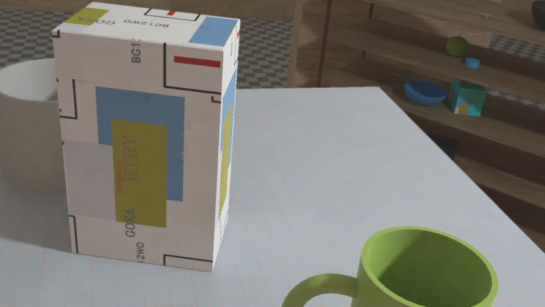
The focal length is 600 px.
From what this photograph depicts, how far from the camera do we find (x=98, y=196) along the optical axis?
395 mm

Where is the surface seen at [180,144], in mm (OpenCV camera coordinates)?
(-57, -5, 371)

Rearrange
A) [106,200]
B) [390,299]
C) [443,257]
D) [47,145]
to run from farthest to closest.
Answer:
[47,145] > [106,200] > [443,257] > [390,299]

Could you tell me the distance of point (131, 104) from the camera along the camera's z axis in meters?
0.36

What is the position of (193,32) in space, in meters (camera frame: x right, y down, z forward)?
(-0.048, -0.073, 0.361)

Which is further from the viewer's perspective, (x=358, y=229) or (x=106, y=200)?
(x=358, y=229)

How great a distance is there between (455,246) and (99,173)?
22.3 cm

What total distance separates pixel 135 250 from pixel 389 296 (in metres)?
0.20

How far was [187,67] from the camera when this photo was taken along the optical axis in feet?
1.14

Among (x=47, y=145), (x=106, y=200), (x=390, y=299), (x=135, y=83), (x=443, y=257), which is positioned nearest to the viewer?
(x=390, y=299)

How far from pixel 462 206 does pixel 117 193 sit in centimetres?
29.5

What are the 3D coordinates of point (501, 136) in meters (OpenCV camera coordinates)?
(0.609, -0.046, 1.597)

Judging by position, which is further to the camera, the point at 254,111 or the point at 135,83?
the point at 254,111

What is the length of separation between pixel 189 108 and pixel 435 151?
0.33 meters

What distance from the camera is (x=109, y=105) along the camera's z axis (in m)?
0.36

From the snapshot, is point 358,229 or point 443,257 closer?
point 443,257

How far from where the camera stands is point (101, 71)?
1.157 ft

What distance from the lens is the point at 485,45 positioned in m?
2.24

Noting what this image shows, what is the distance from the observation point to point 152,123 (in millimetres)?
366

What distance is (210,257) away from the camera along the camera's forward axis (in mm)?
410

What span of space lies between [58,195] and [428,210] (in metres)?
0.31

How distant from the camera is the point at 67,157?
0.38 metres

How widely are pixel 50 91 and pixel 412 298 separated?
0.36 metres
